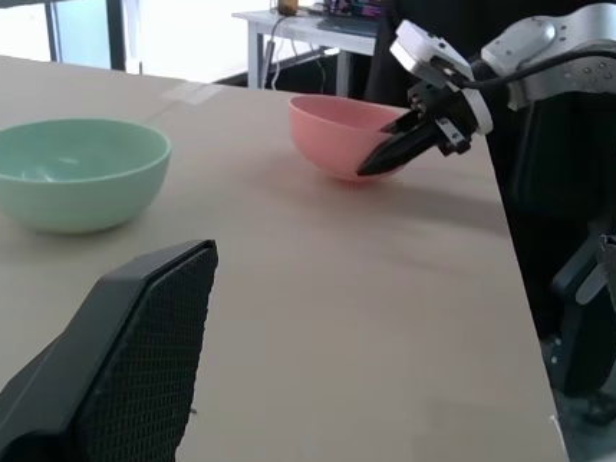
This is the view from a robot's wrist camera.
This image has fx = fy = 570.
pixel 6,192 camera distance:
37 cm
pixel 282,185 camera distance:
51 cm
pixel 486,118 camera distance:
44 cm
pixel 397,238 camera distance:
44 cm
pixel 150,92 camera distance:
75 cm
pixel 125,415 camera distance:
7 cm
